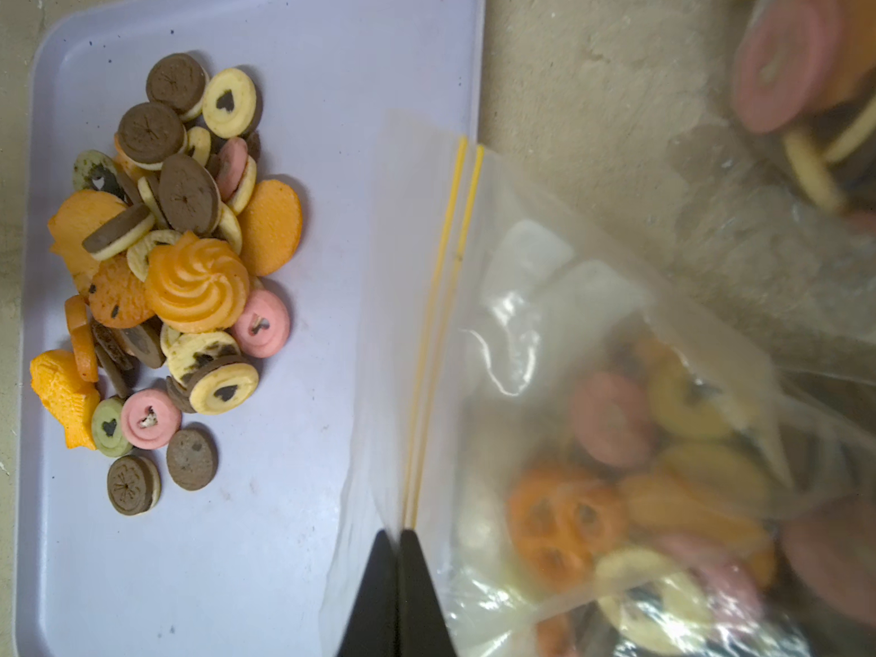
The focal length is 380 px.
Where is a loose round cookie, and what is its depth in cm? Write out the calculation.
Location: (182, 263)
Edges: (186, 332), (208, 239)
Apparent size = √((208 − 186)² + (332 − 239)²) = 96 px
Real size ≈ 3.9 cm
Distance = focal length × real size / apparent size = 380 × 3.9 / 96 = 15.4 cm
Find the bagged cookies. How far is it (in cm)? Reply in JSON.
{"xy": [615, 498], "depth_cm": 13.1}
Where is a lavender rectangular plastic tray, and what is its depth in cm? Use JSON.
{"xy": [234, 556], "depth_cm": 19.7}
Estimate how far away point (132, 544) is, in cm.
22.1
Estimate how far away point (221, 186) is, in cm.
17.8
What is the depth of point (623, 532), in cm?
12.8
